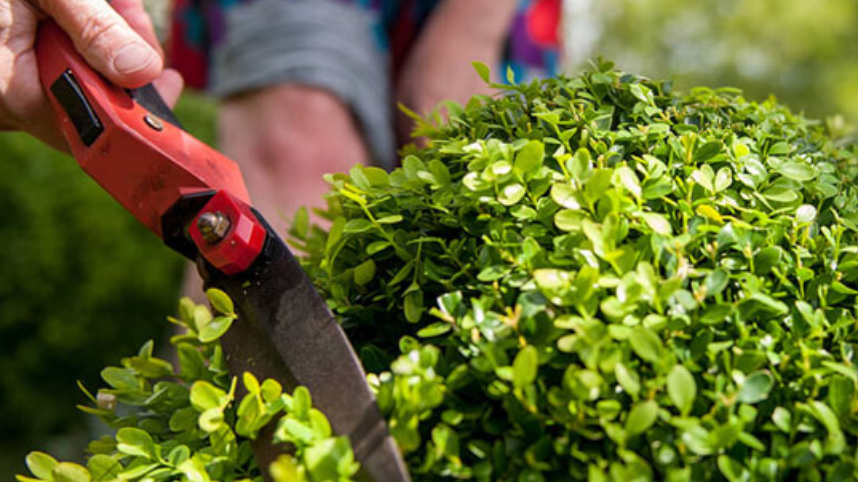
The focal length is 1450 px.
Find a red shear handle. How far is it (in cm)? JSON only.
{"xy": [149, 158], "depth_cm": 63.4}
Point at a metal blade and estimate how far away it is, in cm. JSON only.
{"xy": [315, 364], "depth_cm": 58.1}
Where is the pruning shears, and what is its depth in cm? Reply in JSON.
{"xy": [224, 256], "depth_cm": 61.1}
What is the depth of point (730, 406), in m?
0.541
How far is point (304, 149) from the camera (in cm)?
89.9
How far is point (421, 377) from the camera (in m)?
0.553
